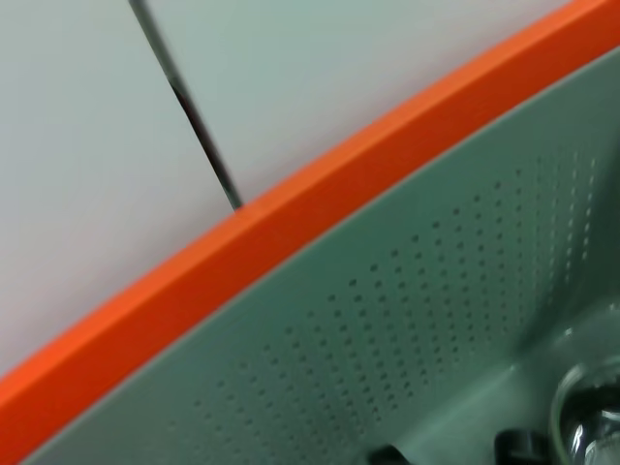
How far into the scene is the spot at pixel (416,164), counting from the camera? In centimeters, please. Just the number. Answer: 19.3
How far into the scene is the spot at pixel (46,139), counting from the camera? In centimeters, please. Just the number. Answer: 16.1
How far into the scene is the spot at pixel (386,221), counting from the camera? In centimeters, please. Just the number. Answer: 20.0
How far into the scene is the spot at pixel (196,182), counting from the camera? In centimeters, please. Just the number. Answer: 19.0
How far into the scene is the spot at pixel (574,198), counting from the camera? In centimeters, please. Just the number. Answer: 25.6
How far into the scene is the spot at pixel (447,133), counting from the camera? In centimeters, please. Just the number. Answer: 19.3
